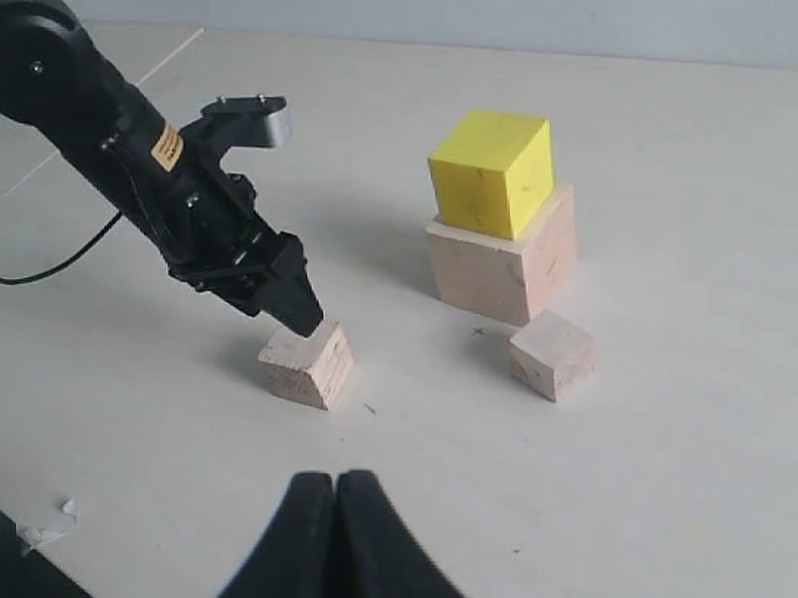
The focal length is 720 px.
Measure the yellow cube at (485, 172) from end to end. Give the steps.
Real size ≈ 9.3 cm
Opposite edges: (430, 165), (555, 182)
Size in the image = √((555 - 430)² + (182 - 165)²) = 126 px
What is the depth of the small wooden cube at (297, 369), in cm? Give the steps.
Real size ≈ 6.8 cm
Opposite edges: (265, 374), (351, 362)
Size in the image = √((351 - 265)² + (374 - 362)²) = 87 px
Depth = focal length · real size / size in the image = 720 · 6.8 / 87 = 56.3 cm
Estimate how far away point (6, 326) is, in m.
0.757
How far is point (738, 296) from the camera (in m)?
0.519
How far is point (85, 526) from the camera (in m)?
0.555
